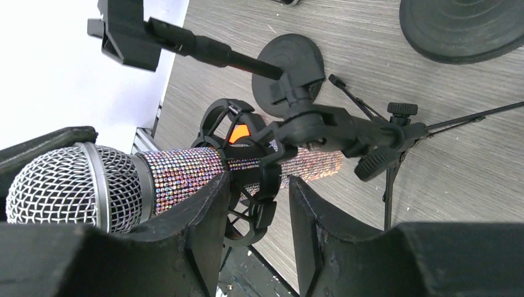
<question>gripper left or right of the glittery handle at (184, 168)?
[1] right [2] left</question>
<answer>[1] right</answer>
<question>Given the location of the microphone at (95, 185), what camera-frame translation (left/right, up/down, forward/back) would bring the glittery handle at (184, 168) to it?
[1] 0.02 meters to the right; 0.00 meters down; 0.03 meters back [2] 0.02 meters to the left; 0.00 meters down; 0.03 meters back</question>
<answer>[2] 0.02 meters to the left; 0.00 meters down; 0.03 meters back</answer>
